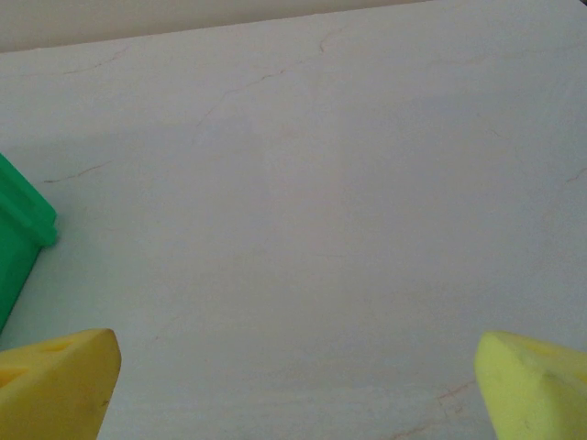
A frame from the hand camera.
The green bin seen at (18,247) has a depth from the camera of 19.9cm.
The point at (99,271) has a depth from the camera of 20.2cm.
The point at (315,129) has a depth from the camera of 25.8cm.
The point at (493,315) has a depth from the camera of 16.1cm.
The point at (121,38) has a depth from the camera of 41.2cm.
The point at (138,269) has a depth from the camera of 20.0cm.
